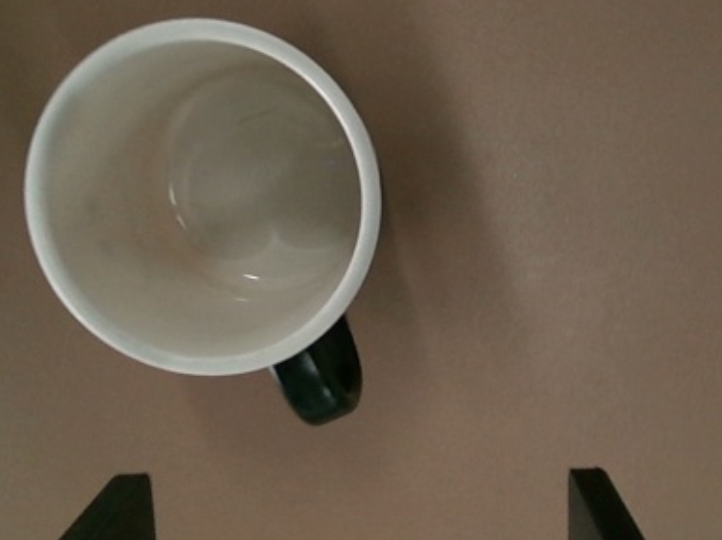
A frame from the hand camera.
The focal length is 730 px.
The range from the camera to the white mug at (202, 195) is 280 mm.
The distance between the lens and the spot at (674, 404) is 280 mm.
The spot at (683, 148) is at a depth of 262 mm.
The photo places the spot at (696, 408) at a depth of 280 mm.
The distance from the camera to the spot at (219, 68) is 266 mm.
